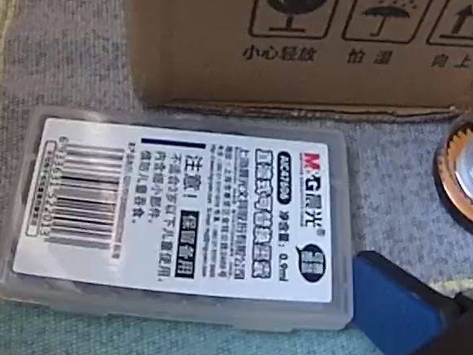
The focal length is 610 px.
For a narrow frame that holds only half the photo, left or right, which half should go in so the part of the cardboard box at (x=443, y=21) is included? right
After a quarter turn to the right, which edge would the cardboard box at (x=443, y=21) be closer to, the top or bottom? bottom
